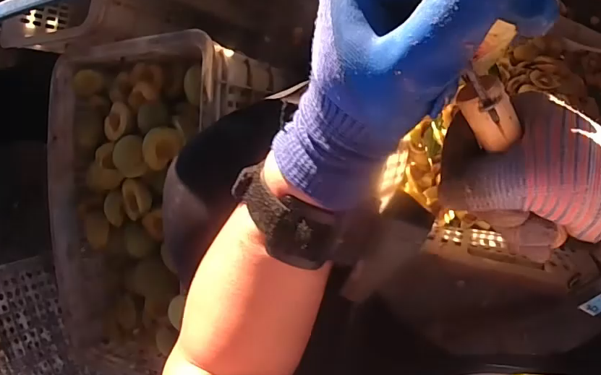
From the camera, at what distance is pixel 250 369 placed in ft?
0.857

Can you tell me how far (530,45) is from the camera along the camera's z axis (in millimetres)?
570

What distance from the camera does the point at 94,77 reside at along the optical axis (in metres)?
0.691

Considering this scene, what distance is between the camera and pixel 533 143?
19.3cm

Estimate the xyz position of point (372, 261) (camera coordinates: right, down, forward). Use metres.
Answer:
(0.040, 0.042, 0.250)

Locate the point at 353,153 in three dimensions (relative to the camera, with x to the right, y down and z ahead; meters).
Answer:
(0.025, -0.016, 0.207)

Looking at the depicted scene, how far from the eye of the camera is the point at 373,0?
163 mm

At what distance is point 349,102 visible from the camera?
17.8cm

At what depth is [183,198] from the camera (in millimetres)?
315

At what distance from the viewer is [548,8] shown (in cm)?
15.4

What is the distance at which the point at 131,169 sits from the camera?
64.8cm

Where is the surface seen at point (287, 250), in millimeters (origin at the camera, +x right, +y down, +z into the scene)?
(-7, 32, 231)
